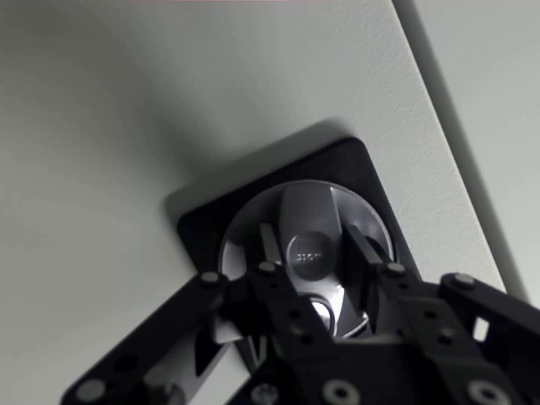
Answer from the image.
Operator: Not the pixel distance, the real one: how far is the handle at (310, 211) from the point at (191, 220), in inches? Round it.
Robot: around 2 in
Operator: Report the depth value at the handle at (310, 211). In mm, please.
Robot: around 160 mm
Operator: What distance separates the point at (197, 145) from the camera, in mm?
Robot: around 158 mm
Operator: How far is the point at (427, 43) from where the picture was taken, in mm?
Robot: around 164 mm
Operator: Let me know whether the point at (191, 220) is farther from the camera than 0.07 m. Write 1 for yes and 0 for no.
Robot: 1
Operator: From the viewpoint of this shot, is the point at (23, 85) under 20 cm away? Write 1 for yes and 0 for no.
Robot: 1
